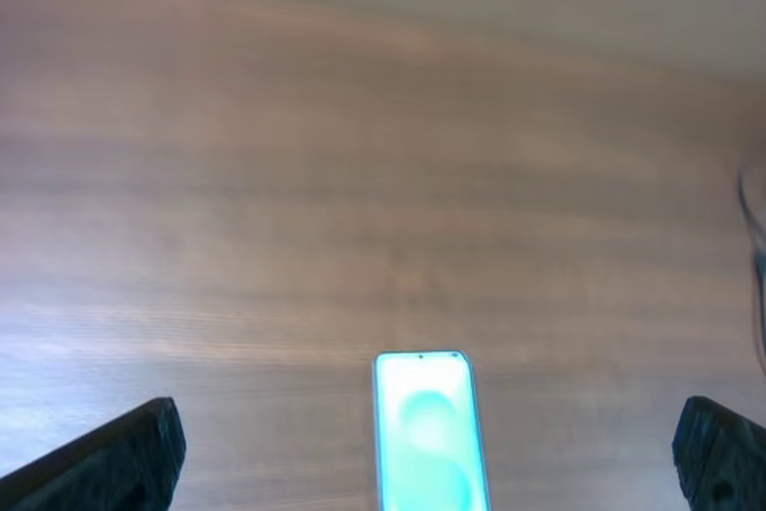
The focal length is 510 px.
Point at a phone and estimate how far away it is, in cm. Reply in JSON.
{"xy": [429, 447], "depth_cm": 34.5}
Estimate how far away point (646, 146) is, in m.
0.56
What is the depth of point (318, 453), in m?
0.33
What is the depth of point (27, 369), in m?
0.32
